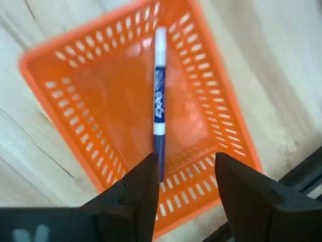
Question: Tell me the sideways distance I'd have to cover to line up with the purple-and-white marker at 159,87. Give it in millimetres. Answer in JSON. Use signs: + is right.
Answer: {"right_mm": -16}

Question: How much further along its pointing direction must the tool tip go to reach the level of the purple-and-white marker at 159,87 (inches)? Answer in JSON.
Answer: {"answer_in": 3.3}

